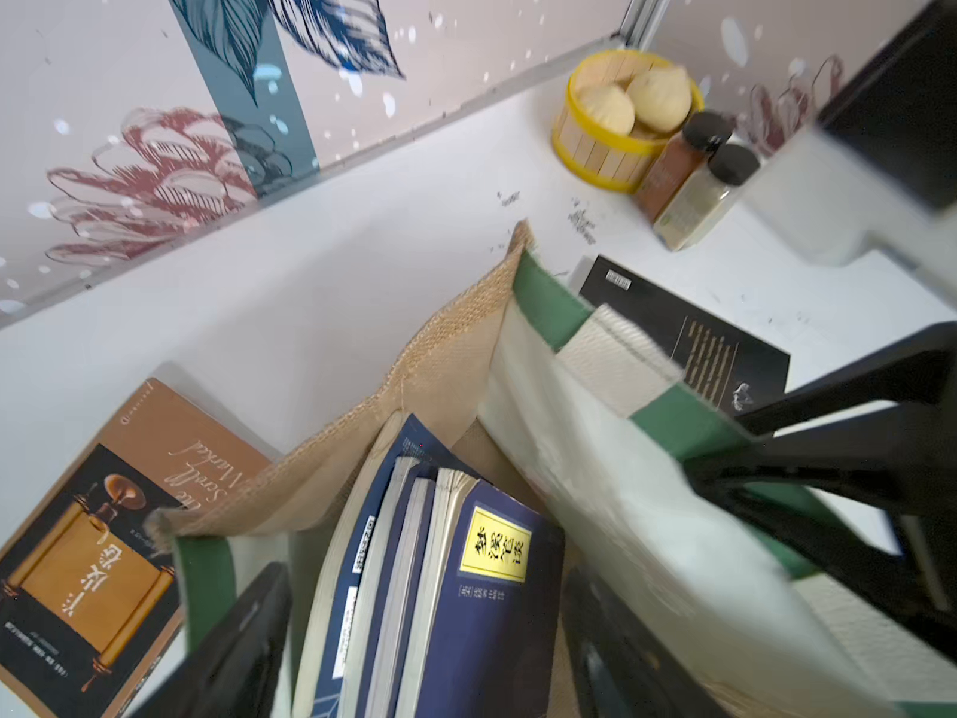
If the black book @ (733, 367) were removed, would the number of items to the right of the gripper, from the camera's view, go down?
yes

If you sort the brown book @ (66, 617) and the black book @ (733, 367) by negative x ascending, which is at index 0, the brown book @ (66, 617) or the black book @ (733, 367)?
the black book

